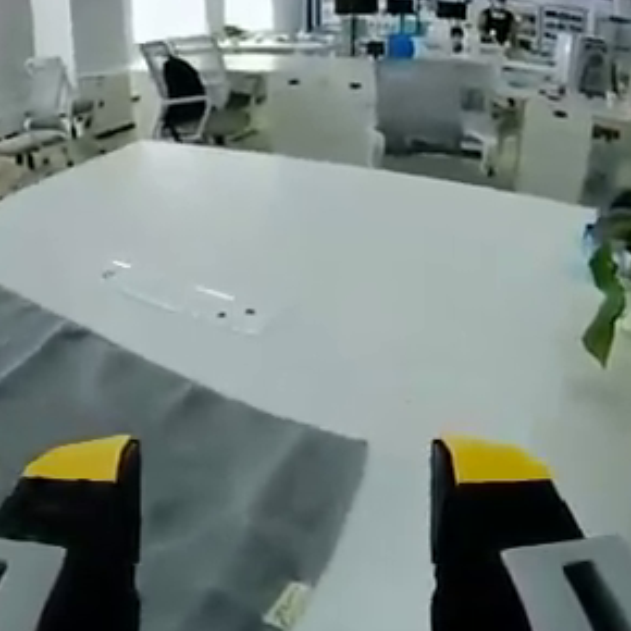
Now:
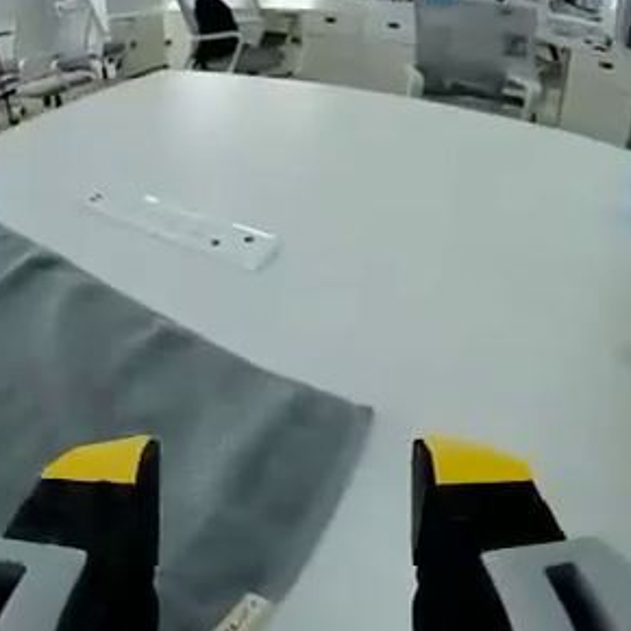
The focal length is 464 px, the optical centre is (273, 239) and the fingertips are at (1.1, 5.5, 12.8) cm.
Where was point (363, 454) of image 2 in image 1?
[362, 478]
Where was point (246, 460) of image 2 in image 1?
[273, 488]
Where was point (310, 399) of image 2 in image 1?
[317, 437]
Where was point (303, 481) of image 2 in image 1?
[317, 503]
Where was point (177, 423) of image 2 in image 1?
[215, 463]
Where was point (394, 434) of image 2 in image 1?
[386, 461]
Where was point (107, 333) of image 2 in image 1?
[146, 396]
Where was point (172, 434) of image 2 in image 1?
[213, 472]
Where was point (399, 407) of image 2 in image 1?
[386, 438]
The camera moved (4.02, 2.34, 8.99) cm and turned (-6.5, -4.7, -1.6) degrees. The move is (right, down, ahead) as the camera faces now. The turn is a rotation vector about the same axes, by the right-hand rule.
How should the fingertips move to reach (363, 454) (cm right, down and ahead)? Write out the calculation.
In image 1: (362, 478)
Lens distortion: too large to triangulate
Estimated depth ≈ 25.6 cm
Right of the camera ≈ 5.4 cm
Down from the camera ≈ 13.1 cm
Offset = (right, down, depth) − fingertips = (5.4, 13.1, 25.6) − (1.1, 5.5, 12.8) = (4.3, 7.6, 12.8) cm
If I closed now, would that point be between the fingertips? no
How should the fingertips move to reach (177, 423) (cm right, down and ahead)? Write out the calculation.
In image 1: (215, 463)
Lens distortion: large, but it mostly cancels out here
With the camera's turn undone = (215, 463) rotated by (6.5, 4.7, 1.6) degrees = (250, 399)
Shift in x = 250 − 177 = 73 px
Pixels from centre = 250 − 273 = -23 px
Depth = (focal length × move right − pixels from centre × move ahead) / shift = (464 × 4.02 − (-23) × 8.99) / 73 = (1865.28 − (-206.77)) / 73 = 2072.05 / 73 = 28.4 cm
Right of the camera ≈ -6.4 cm
Down from the camera ≈ 12.2 cm
Offset = (right, down, depth) − fingertips = (-6.4, 12.2, 28.4) − (1.1, 5.5, 12.8) = (-7.5, 6.7, 15.6) cm
If I closed now, would that point be between the fingertips? no
